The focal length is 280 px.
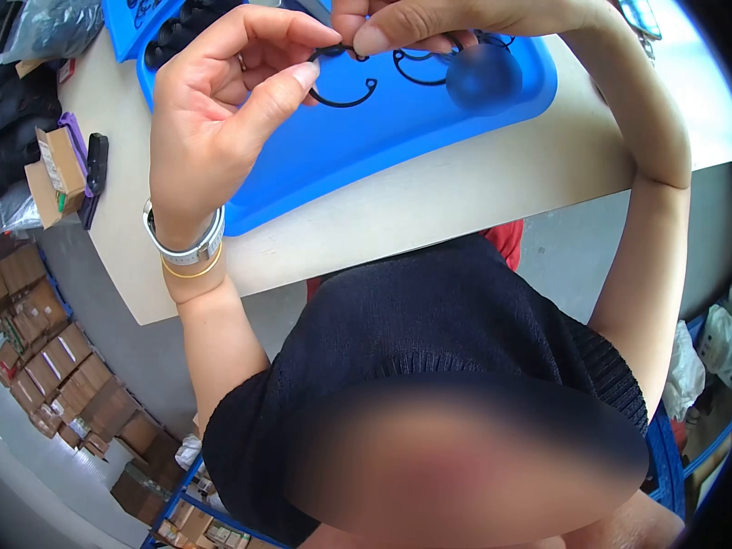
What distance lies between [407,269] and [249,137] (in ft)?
0.65

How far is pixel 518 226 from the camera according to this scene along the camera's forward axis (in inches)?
15.94

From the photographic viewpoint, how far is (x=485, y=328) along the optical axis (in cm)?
19.6

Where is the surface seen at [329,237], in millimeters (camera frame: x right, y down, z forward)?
(-39, -39, 296)

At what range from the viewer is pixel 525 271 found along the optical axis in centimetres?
101.4

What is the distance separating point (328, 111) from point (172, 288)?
246 millimetres

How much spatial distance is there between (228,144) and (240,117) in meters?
0.01

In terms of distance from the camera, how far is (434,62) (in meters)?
0.18

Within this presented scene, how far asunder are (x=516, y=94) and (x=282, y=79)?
18.8cm

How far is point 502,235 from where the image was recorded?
1.341 feet

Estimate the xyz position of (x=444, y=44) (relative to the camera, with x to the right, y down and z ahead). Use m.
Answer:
(0.040, -0.107, 0.095)

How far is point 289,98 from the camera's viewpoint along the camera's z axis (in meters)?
0.10

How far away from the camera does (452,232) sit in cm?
26.8

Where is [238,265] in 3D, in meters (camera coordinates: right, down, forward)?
(-0.166, -0.012, 0.341)

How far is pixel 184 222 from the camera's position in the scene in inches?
4.87

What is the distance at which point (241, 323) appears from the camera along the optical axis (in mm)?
282
